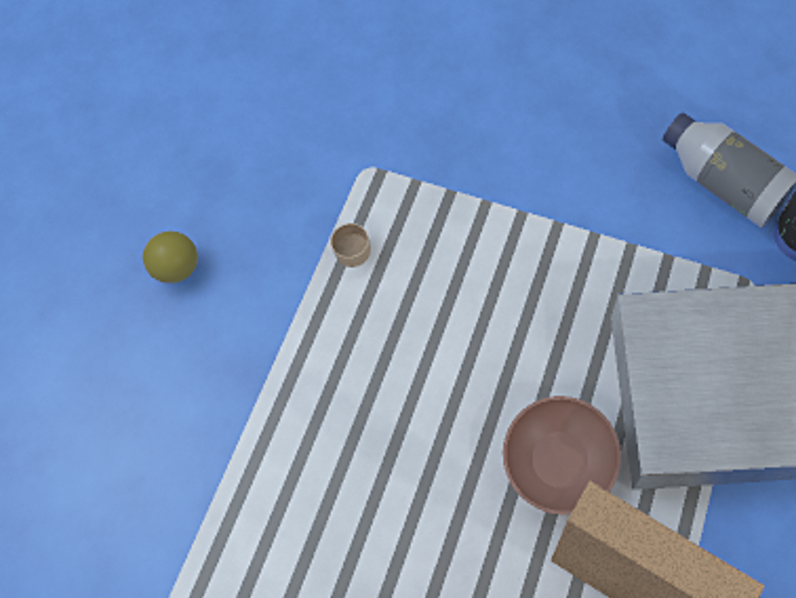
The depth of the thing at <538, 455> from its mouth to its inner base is 20mm.
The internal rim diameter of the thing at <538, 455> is 82mm.
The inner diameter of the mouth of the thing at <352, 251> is 29mm.
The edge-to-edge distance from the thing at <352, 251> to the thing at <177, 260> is 108mm.
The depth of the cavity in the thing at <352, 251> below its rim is 17mm.
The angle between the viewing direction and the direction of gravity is 22 degrees.
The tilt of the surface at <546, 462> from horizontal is 0 degrees.
